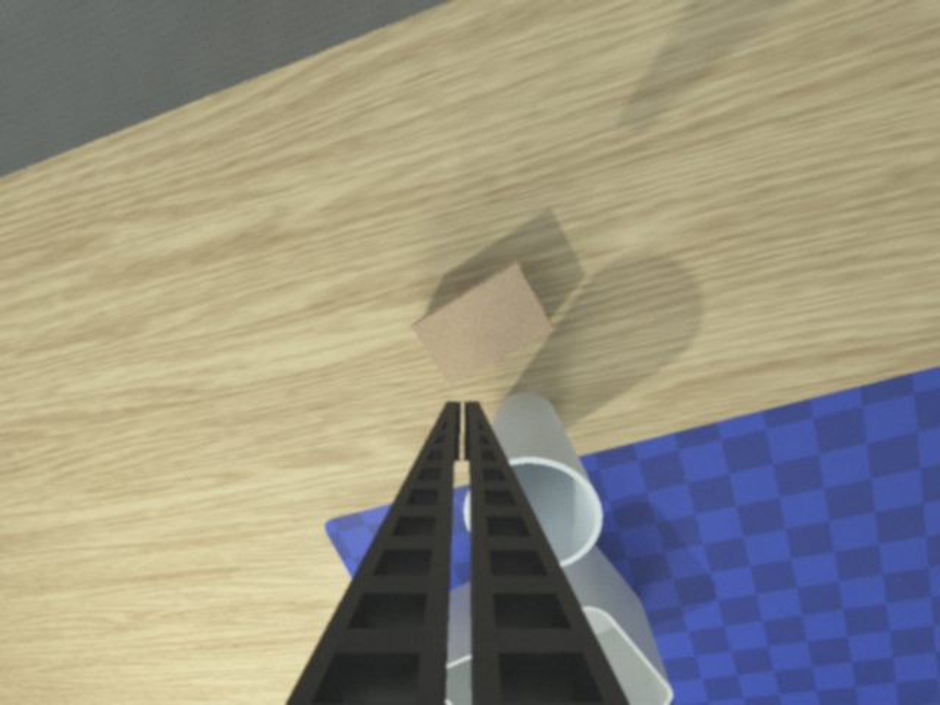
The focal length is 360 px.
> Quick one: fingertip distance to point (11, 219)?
418 mm.
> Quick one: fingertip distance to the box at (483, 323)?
96 mm.
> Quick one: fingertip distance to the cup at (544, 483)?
136 mm.
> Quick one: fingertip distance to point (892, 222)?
293 mm.
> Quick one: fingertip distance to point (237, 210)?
246 mm.
